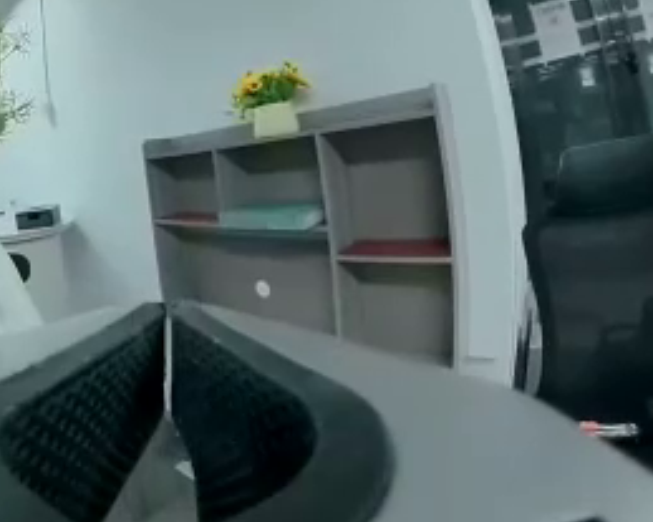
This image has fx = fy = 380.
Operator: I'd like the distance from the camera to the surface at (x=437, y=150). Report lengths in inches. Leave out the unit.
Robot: 29.7
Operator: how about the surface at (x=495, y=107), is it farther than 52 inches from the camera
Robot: no
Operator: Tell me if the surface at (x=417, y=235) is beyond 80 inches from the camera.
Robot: no
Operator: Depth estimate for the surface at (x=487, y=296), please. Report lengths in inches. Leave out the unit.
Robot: 31.8
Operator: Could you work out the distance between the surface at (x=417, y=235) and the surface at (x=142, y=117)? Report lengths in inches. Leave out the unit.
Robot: 35.3
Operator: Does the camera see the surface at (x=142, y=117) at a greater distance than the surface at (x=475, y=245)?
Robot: yes
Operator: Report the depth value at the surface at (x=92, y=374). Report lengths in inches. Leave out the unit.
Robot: 2.8
